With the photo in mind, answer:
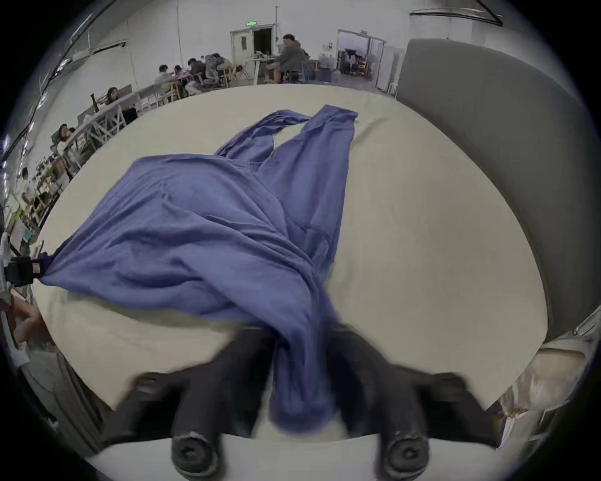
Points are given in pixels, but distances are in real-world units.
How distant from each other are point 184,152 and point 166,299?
322 mm

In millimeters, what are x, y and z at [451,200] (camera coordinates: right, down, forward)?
(280, -74, 246)

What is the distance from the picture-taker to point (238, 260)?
20.7 cm

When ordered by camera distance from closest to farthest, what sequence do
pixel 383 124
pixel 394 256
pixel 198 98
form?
1. pixel 394 256
2. pixel 383 124
3. pixel 198 98

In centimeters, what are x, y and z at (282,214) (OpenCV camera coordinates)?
(-2.1, -3.1, 20.6)

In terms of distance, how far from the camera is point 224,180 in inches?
9.22

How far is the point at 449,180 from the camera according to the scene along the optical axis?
0.937 ft

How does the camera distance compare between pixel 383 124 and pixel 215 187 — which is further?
pixel 383 124

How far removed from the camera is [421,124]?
520 millimetres

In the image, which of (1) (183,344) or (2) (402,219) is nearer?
(1) (183,344)

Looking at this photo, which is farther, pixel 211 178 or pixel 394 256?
pixel 211 178

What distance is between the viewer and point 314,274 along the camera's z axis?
0.19 m

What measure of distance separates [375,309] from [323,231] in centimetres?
9.8

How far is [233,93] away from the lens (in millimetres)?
684

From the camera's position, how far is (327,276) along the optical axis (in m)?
0.17

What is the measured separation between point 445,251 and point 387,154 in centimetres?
23.0

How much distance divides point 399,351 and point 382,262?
93 millimetres

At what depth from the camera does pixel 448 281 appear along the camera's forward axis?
0.16m

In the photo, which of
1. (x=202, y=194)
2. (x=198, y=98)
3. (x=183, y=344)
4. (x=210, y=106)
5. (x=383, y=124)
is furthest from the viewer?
(x=198, y=98)

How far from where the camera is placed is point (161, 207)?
20.8 cm

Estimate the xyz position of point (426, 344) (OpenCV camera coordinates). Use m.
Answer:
(0.126, 0.103, 0.128)

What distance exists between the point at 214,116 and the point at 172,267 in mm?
535

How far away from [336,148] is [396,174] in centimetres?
12.1
